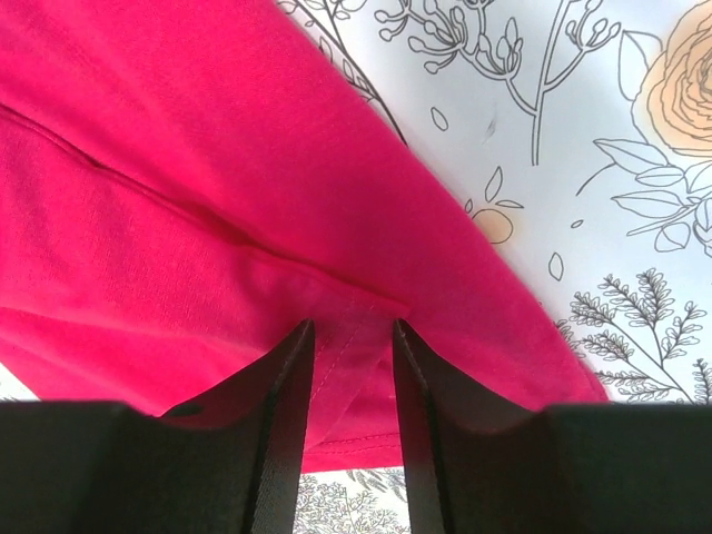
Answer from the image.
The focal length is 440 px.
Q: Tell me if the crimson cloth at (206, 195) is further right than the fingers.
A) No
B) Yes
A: A
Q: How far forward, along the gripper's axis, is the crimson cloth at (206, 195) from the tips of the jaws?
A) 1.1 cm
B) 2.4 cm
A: B
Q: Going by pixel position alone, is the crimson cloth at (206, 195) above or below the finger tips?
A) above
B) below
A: A
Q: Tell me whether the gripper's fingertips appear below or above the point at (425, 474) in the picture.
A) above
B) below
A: A
